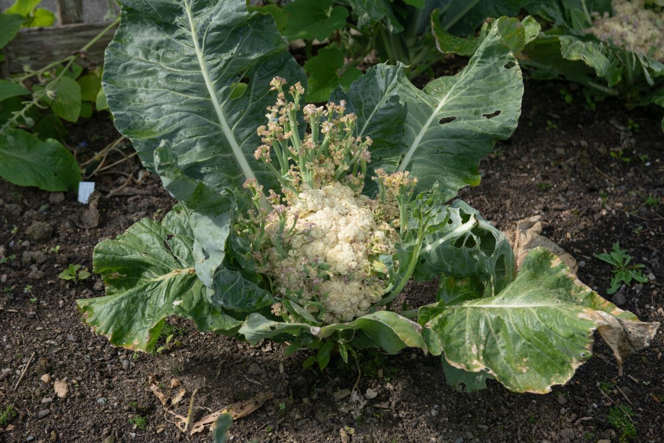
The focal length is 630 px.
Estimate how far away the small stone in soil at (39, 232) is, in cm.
372.3
